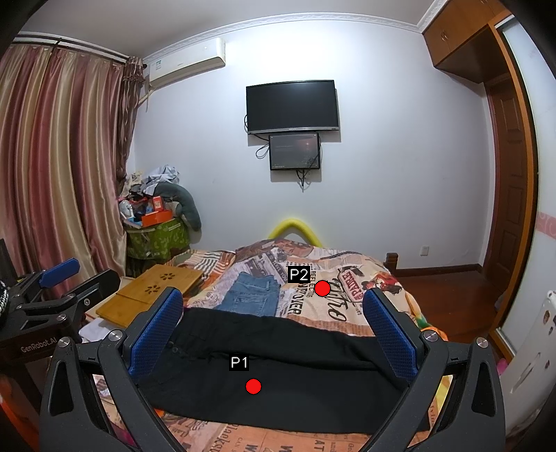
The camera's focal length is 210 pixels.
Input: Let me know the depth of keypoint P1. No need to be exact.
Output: 1 foot
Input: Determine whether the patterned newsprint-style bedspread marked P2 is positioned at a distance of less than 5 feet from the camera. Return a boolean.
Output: True
